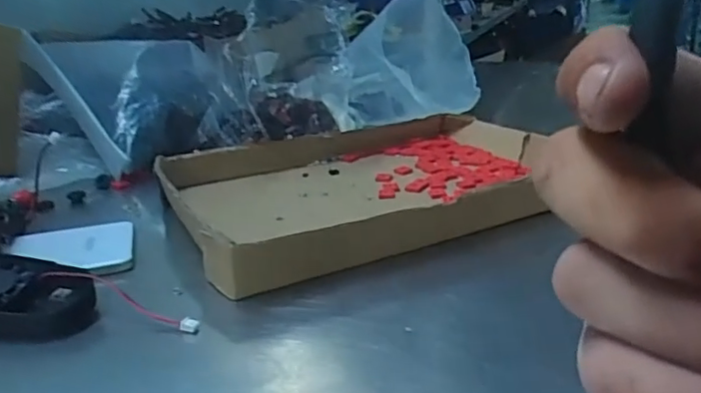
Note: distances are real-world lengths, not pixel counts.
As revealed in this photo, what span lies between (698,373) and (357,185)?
0.425 m

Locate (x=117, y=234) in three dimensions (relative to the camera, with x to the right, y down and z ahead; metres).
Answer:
(-0.172, 0.028, 0.444)

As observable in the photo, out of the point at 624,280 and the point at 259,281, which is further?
the point at 259,281

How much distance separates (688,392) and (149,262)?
368 millimetres

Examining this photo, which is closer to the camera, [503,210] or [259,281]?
[259,281]

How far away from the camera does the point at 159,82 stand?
651mm

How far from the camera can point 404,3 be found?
2.388ft

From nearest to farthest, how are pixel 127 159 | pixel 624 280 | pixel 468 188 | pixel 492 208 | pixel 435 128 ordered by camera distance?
1. pixel 624 280
2. pixel 492 208
3. pixel 468 188
4. pixel 127 159
5. pixel 435 128

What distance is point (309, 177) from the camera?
558 mm

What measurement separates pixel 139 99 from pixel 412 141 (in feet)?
0.935

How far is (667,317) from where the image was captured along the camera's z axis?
0.118 metres

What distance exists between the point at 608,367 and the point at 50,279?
1.076ft

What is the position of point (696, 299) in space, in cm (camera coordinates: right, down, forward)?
(6.6, 2.0, 11.5)

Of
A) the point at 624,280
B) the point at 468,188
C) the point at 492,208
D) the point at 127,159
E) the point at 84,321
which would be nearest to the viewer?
the point at 624,280

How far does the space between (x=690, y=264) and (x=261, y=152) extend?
495mm

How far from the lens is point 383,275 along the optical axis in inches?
14.95

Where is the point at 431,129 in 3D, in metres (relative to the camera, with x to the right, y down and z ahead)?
(0.087, -0.072, 0.642)

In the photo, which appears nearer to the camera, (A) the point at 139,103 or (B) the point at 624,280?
(B) the point at 624,280

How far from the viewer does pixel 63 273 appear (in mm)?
361

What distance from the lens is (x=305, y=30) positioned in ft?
3.323

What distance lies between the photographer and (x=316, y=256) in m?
0.371

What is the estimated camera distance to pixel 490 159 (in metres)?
0.573

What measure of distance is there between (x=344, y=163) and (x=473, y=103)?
0.737 ft
